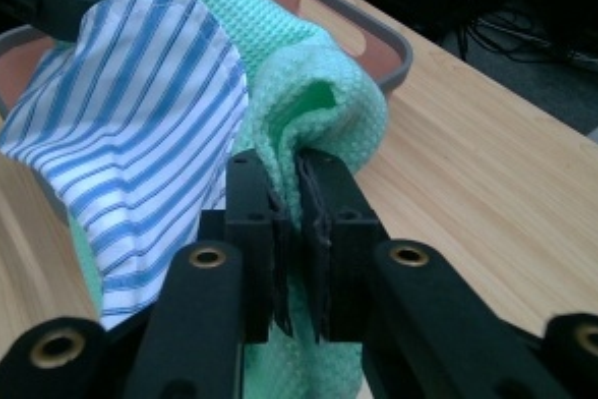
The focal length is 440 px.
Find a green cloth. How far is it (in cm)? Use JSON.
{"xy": [316, 98], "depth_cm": 9.8}
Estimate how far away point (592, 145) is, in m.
0.393
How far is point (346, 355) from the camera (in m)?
0.089
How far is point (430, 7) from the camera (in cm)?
153.4
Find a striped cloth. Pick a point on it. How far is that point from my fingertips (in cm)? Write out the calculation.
Where the fingertips would meet: pixel (280, 180), depth ~ 11.2 cm
Striped cloth: pixel (121, 125), depth ~ 14.2 cm
Forward = object depth - fingertip depth = 14.2 - 11.2 = 3.0 cm
Right of the fingertips ~ -4.9 cm
Down from the fingertips ~ -1.6 cm
Straight-line distance = sqrt(forward**2 + right**2 + down**2) = sqrt(3.0**2 + (-4.9)**2 + (-1.6)**2) = 6.0 cm
